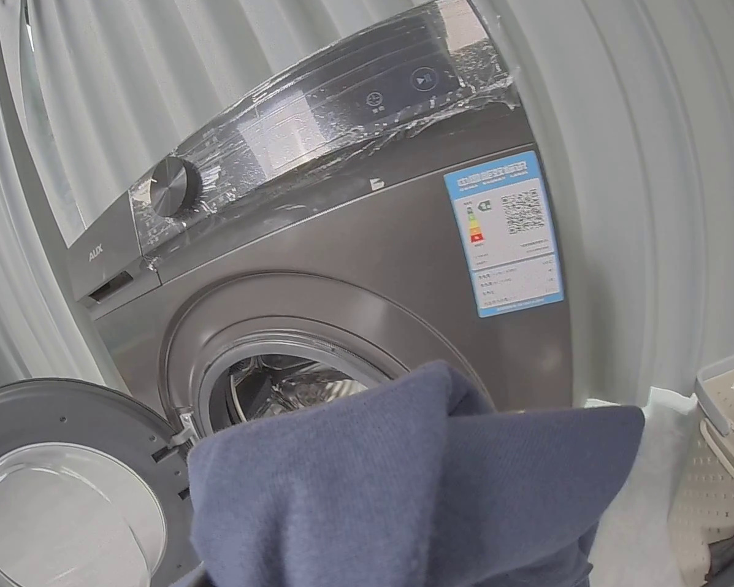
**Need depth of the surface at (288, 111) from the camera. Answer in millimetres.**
233 mm

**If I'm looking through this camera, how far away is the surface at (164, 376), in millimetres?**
378 mm

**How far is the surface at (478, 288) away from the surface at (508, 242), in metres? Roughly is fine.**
0.04 m

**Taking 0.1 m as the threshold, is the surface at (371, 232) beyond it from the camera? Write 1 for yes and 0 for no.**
1

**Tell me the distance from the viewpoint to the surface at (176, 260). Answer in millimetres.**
298 mm

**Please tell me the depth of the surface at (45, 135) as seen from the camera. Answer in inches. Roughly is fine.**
33 in

